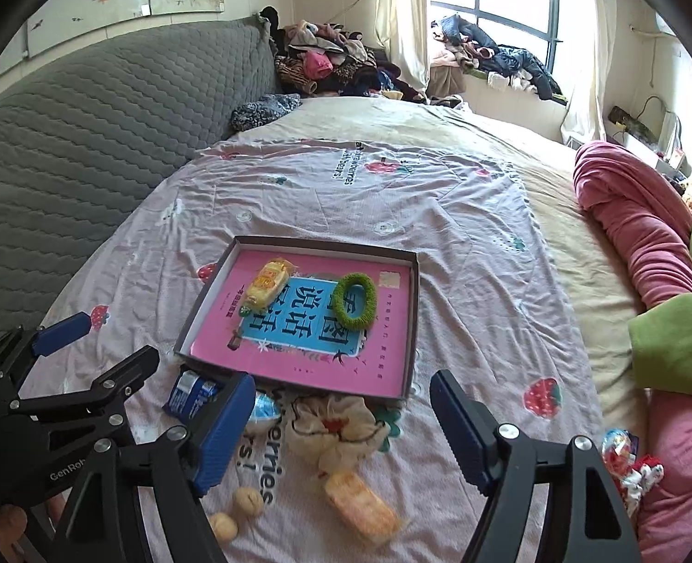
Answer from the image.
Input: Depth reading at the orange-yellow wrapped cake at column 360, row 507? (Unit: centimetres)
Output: ~19.7 centimeters
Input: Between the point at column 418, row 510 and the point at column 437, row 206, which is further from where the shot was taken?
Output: the point at column 437, row 206
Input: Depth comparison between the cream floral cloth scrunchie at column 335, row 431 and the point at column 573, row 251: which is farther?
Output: the point at column 573, row 251
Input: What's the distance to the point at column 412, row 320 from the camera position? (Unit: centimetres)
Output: ~35.6 centimeters
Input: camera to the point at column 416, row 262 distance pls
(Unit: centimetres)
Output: ~40.8 centimeters
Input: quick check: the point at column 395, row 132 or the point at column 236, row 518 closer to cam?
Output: the point at column 236, row 518
